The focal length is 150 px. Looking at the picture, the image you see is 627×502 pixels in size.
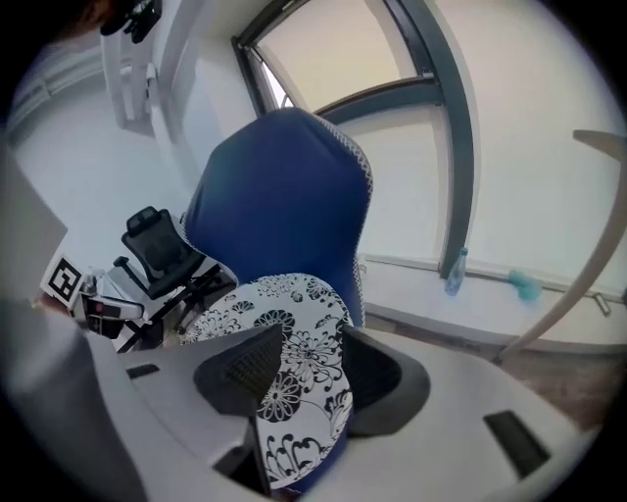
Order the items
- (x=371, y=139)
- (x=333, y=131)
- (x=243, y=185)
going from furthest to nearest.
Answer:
(x=371, y=139) > (x=243, y=185) > (x=333, y=131)

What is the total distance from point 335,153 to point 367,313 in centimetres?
59.9

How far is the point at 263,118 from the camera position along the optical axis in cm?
20.3

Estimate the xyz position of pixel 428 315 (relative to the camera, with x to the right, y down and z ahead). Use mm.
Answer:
(406, 229, 425)

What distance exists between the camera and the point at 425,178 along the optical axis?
0.455m

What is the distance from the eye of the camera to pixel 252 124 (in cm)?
21.4

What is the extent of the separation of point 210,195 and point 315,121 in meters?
0.264

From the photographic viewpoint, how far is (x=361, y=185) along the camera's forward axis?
18.4cm

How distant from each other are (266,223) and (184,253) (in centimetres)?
114.6

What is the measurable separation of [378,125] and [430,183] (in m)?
0.301

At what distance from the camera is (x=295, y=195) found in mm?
225

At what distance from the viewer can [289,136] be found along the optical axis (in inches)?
7.68

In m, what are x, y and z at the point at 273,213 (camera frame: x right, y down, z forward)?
(-0.072, -0.066, 0.251)

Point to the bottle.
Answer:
(452, 273)

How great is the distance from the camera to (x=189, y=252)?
968 mm

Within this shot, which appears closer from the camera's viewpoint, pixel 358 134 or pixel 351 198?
pixel 351 198

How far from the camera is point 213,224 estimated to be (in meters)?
0.300
